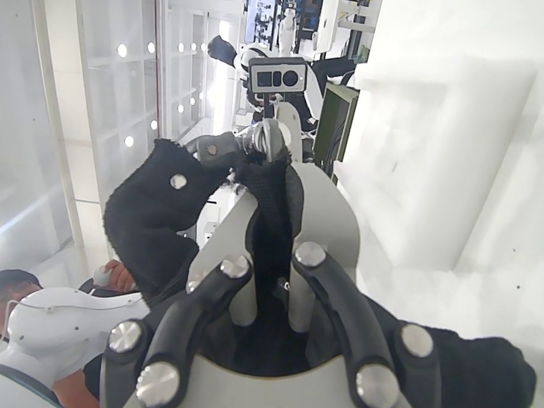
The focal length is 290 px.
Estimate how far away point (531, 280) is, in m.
0.162
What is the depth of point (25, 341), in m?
0.395
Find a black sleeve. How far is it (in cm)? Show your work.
Pixel: (145, 213)
Endpoints: (133, 278), (183, 147)
Apparent size = sqrt((183 - 133)^2 + (278 - 147)^2) = 140 px
Actual size ≈ 5.4 cm
Distance from the camera = focal length * actual size / apparent size = 290 * 5.4 / 140 = 11.2 cm
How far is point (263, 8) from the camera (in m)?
4.358
